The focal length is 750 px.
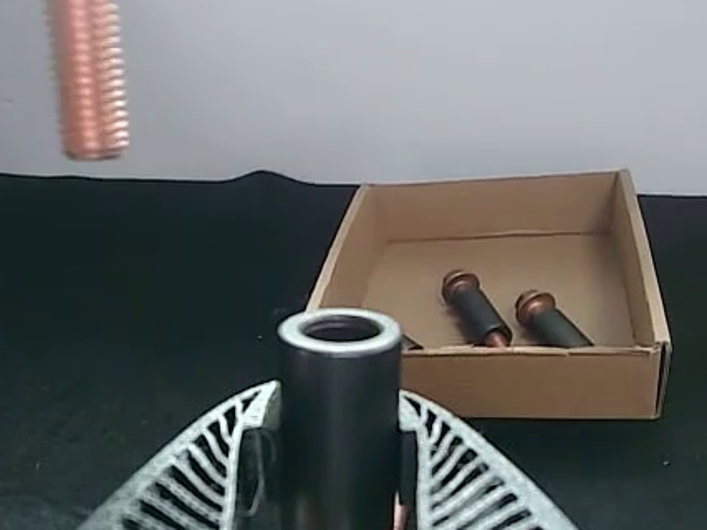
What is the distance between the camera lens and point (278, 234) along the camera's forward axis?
0.52 m

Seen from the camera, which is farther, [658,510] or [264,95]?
[264,95]

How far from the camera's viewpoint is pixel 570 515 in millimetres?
291

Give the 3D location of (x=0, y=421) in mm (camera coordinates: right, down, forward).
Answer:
(-186, 83, 399)

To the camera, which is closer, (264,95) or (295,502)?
(295,502)

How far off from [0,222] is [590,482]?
0.50m

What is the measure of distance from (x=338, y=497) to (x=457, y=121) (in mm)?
395

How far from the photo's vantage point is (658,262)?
42.3cm

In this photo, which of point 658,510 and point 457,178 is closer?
point 658,510

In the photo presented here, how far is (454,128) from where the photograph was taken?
0.49 meters

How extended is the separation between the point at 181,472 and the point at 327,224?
0.41m

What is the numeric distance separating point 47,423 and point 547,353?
25.8 cm

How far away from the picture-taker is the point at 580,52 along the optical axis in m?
0.44

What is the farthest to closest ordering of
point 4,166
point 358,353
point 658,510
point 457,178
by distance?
point 4,166, point 457,178, point 658,510, point 358,353

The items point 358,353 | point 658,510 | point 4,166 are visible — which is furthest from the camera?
point 4,166

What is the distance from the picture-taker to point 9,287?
514 mm

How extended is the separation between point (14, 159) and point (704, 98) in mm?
543

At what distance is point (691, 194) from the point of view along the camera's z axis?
45.8cm

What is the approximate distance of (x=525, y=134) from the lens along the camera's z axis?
1.562 ft

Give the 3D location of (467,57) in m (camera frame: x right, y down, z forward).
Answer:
(0.070, -0.127, 0.463)

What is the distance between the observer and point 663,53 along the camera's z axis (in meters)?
0.42

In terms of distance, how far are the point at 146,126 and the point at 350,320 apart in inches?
19.53

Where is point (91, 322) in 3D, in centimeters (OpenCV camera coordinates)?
(-16.1, 3.5, 46.6)
